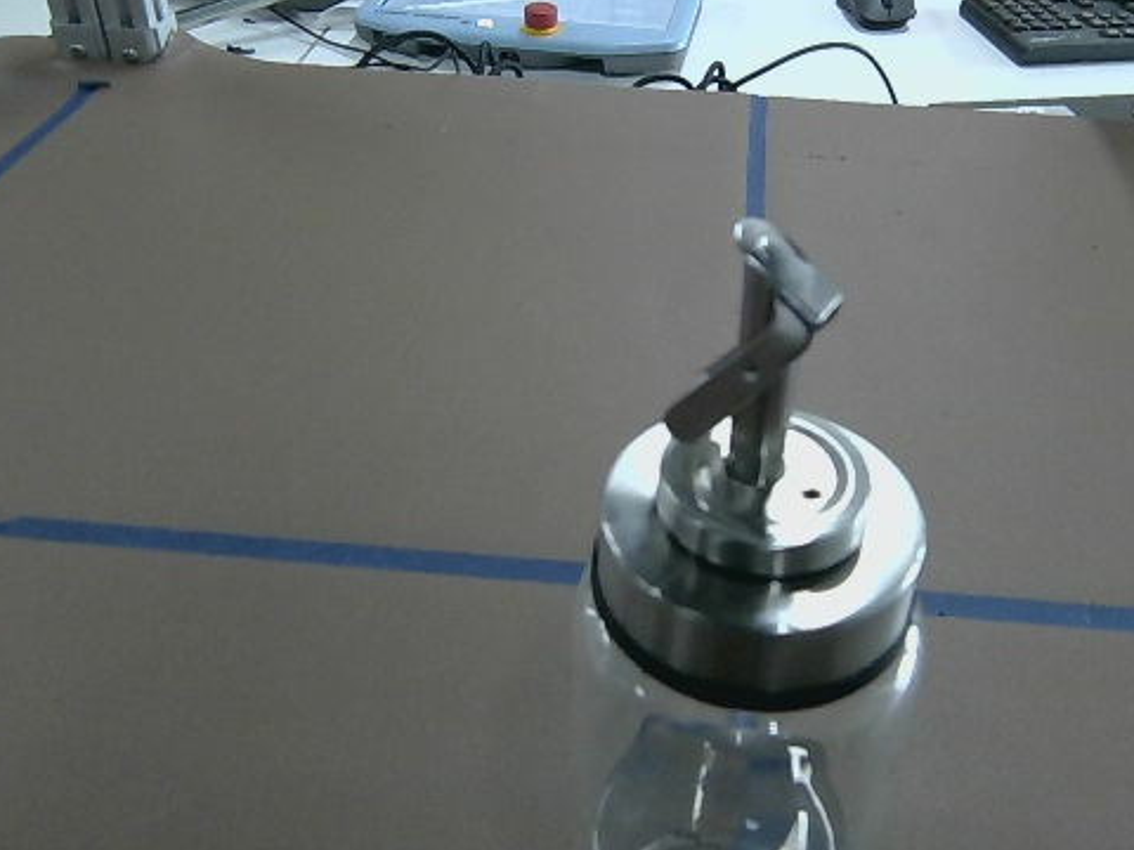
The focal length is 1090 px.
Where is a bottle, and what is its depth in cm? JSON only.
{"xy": [750, 643], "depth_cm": 15.4}
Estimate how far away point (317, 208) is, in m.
0.558
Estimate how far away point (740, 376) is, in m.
0.153
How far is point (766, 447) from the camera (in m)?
0.160
